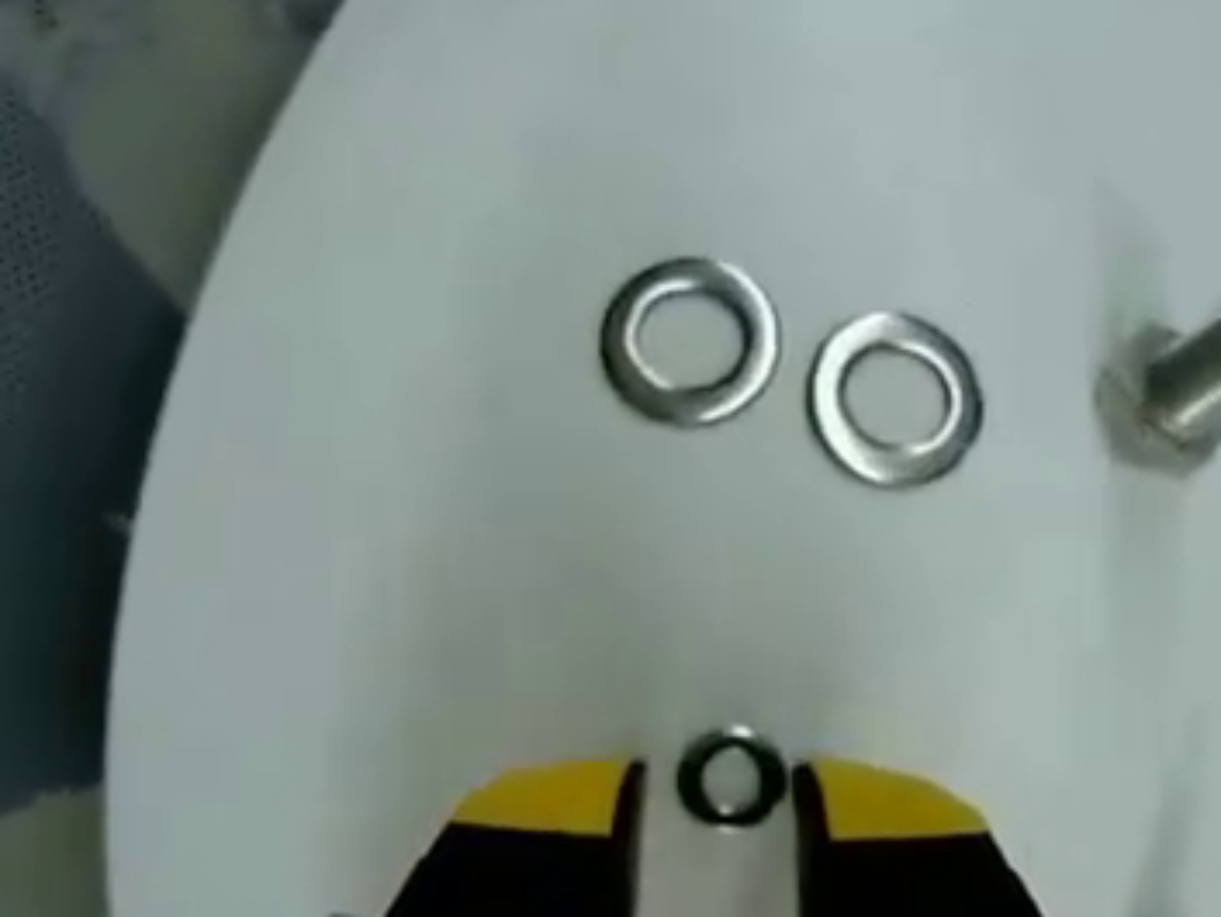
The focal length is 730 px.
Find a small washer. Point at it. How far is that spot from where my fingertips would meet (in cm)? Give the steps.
Where the fingertips would meet: pixel (714, 778), depth ≈ 12.5 cm
Small washer: pixel (693, 275), depth ≈ 14.6 cm
Forward = object depth - fingertip depth = 14.6 - 12.5 = 2.1 cm
Right of the fingertips ≈ -0.4 cm
Down from the fingertips ≈ -9.6 cm
Total distance = √(forward² + right² + down²) = √(2.1² + (-0.4)² + (-9.6)²) = 9.8 cm
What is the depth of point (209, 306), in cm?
14.8
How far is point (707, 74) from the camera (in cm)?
16.3
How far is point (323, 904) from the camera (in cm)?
11.0
